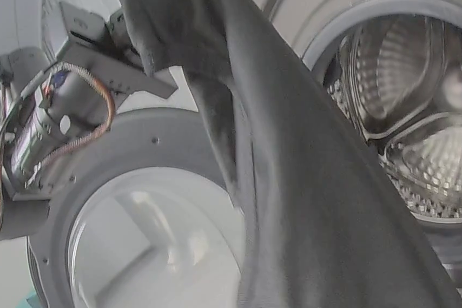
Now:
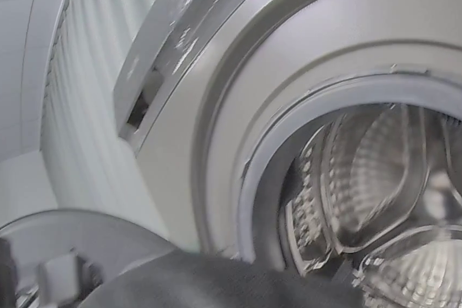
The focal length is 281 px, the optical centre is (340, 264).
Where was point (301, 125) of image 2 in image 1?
[344, 28]
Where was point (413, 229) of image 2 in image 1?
[432, 115]
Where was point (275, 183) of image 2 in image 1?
[319, 72]
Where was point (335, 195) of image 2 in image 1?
[362, 85]
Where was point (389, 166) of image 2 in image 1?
[413, 59]
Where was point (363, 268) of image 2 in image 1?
[387, 152]
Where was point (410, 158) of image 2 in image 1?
[431, 54]
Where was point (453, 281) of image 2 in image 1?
out of view
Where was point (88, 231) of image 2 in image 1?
[163, 122]
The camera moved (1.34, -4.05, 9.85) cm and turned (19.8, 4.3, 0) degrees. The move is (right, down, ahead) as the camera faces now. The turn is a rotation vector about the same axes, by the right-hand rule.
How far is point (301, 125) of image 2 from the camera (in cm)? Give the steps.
Match in image 1: (344, 28)
Lens distortion: too large to triangulate
Depth ≈ 19.1 cm
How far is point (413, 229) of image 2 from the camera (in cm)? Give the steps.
Match in image 1: (432, 115)
Lens distortion: too large to triangulate
Depth ≈ 50.2 cm
